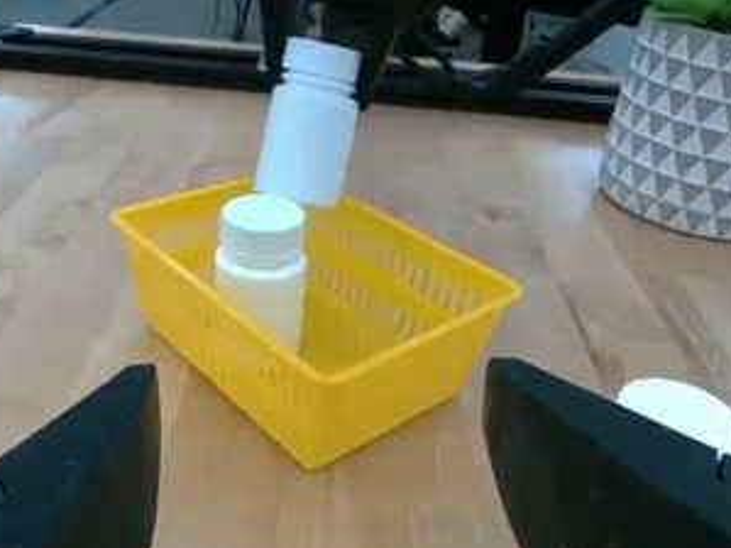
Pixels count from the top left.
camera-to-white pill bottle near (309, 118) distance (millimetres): 350
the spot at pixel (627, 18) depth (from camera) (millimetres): 750
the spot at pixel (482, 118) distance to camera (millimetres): 763
